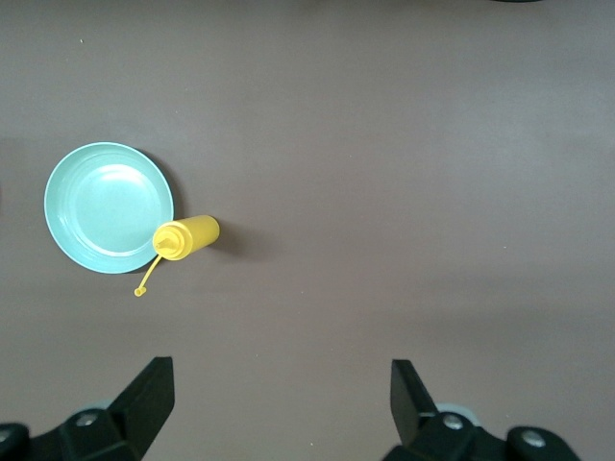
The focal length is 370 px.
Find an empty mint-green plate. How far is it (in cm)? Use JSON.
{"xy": [108, 206], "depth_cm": 57.8}
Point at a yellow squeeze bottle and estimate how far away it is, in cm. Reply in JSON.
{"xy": [186, 237], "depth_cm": 44.3}
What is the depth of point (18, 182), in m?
0.584
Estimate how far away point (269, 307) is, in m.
0.595
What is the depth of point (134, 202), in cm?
57.6
